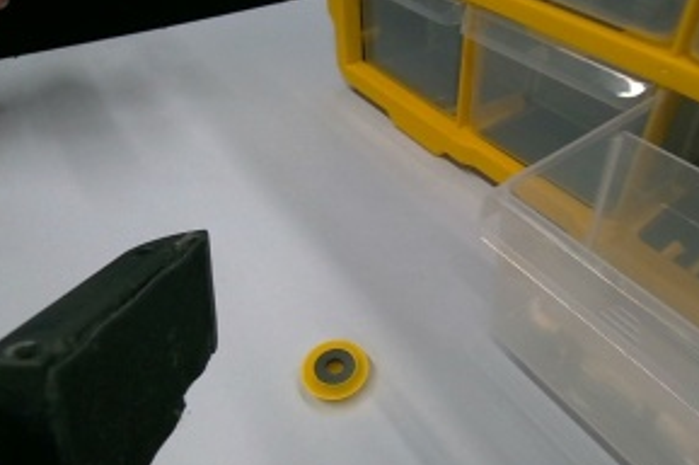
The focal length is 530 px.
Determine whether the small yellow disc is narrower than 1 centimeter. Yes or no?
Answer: No
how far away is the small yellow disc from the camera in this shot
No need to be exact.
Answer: 24 centimeters
